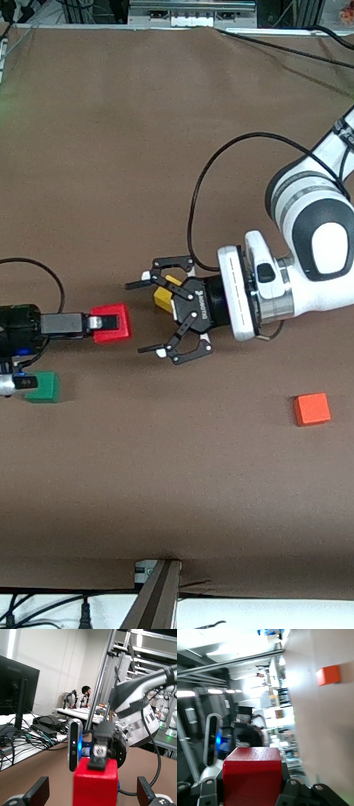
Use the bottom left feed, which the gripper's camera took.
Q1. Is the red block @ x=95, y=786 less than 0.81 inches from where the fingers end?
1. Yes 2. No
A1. 1

